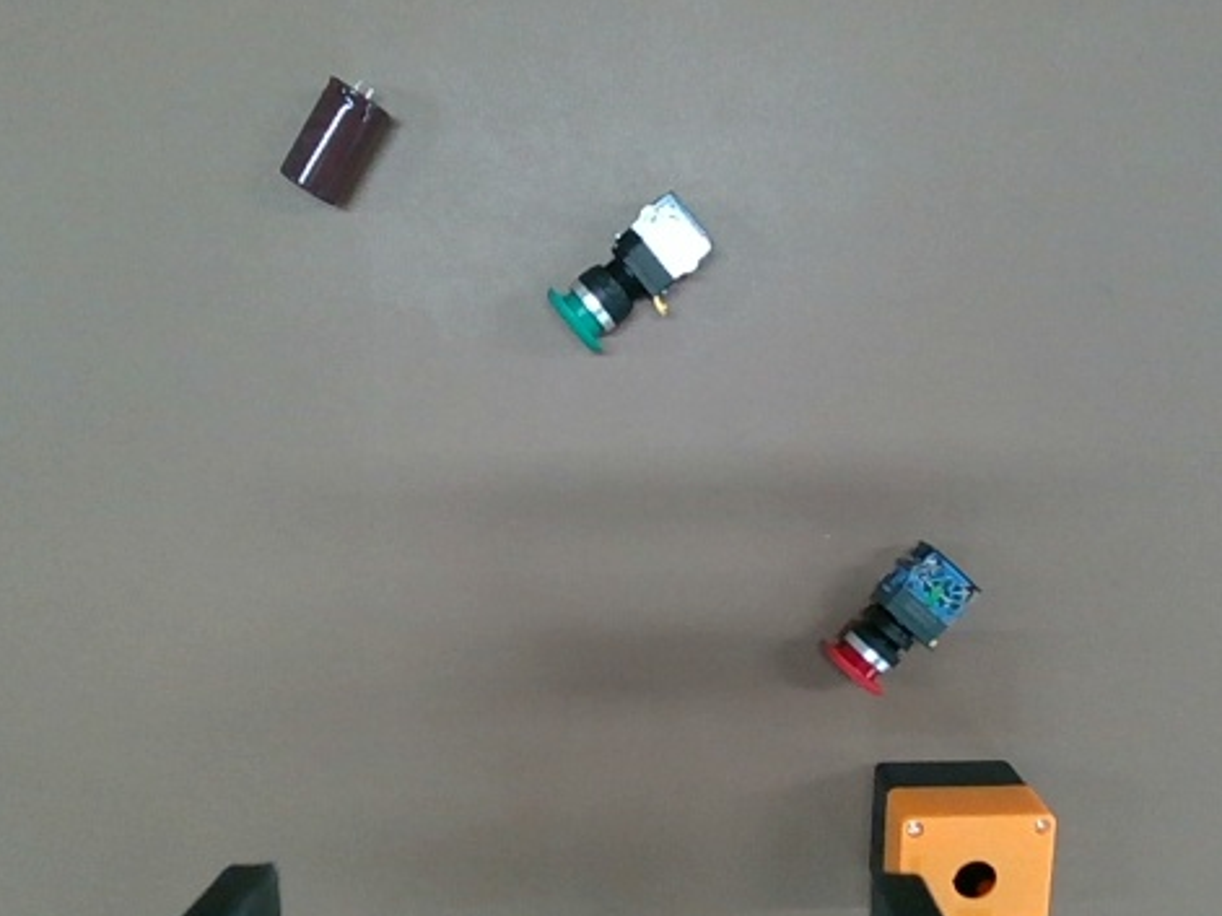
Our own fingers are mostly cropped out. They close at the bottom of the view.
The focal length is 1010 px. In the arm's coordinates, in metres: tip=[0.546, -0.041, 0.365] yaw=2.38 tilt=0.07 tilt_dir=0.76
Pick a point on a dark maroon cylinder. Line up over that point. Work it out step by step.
Dark maroon cylinder: at (346, 128)
Spot straight below the gripper: (624, 514)
Offset right in the picture ≈ -0.126 m
Offset up in the picture ≈ 0.187 m
Picture right, in the arm's axes = (cos(yaw), sin(yaw)) = (cos(2.38), sin(2.38)) = (-0.724, 0.690)
Picture up, in the arm's axes = (-sin(yaw), cos(yaw)) = (-0.690, -0.724)
Move = offset right × picture right + offset up × picture up = -0.126 × (-0.724, 0.690) + 0.187 × (-0.690, -0.724) = (-0.038, -0.222) m
Goal = tip + move = (0.546, -0.041) + (-0.038, -0.222) = (0.508, -0.263) m
Length of the move = √((-0.038)² + (-0.222)²) = 0.225 m
Lined up already (within 0.02 m)? 0.225 ≥ 0.02, so no
